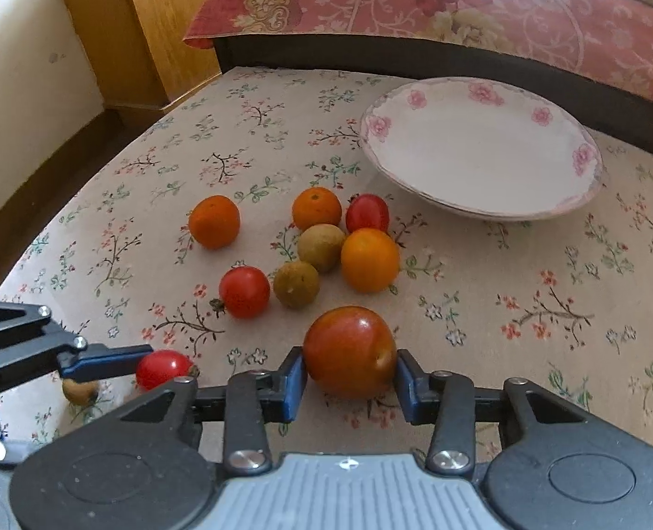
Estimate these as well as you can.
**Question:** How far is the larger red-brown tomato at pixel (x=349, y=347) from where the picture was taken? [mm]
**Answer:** 120 mm

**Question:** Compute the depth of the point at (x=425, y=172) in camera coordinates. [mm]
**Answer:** 231 mm

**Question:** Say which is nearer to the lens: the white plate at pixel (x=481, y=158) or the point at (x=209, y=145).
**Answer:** The white plate at pixel (x=481, y=158)

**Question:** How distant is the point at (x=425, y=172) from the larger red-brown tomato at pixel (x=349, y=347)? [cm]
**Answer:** 15.8 cm

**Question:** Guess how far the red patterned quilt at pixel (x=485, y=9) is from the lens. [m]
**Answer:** 0.240 m

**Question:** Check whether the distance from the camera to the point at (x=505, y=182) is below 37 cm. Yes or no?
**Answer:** Yes

